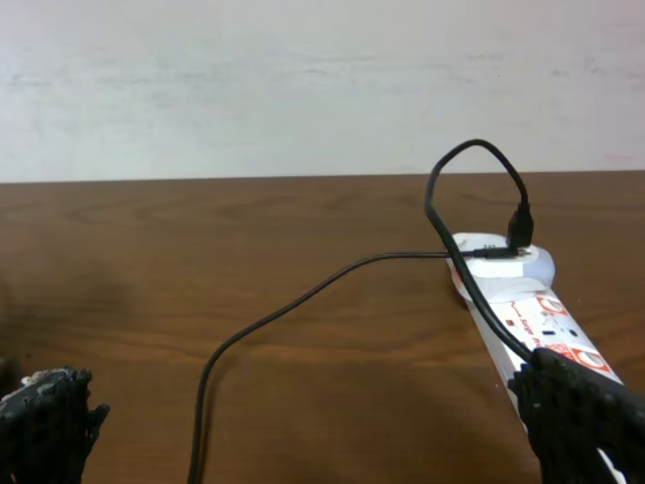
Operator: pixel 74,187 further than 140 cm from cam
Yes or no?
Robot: No.
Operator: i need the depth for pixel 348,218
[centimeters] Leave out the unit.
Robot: 49.7
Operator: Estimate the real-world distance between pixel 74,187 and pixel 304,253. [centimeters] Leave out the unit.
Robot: 36.6
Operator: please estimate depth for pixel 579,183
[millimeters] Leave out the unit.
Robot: 569
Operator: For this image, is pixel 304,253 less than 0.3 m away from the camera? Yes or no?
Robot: No.
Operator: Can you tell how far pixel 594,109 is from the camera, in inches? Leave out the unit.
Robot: 22.3
